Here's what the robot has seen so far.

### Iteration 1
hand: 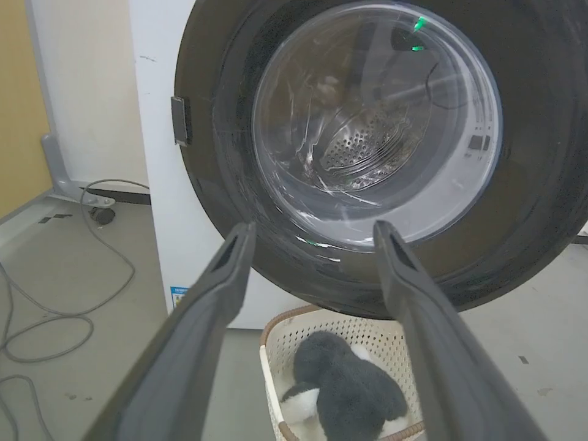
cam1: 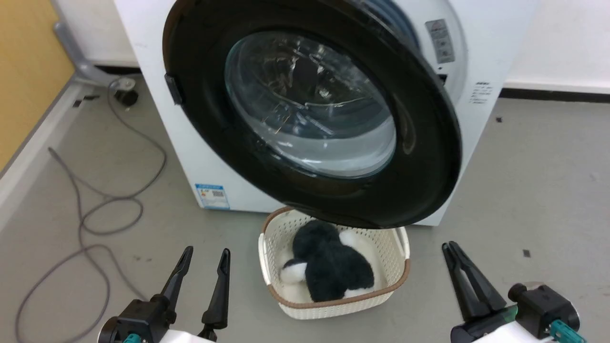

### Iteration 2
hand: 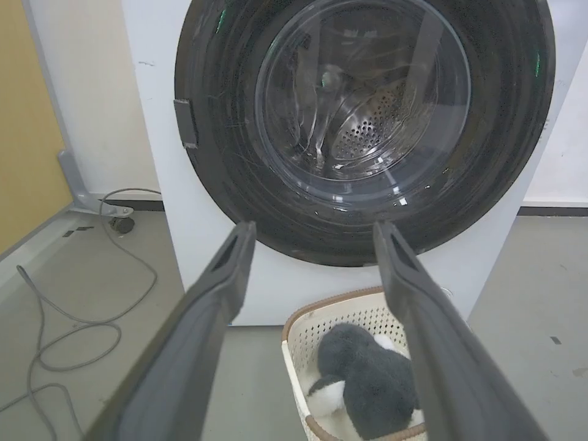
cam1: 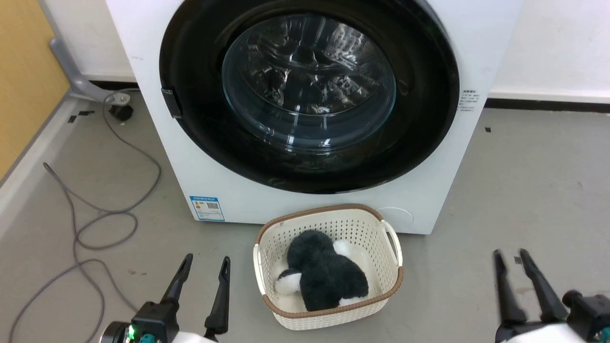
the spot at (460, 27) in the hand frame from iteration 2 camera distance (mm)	349
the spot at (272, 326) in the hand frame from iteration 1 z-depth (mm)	527
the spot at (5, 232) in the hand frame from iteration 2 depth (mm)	812
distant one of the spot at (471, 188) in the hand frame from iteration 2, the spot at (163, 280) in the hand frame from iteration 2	spot at (163, 280) in the hand frame from iteration 2
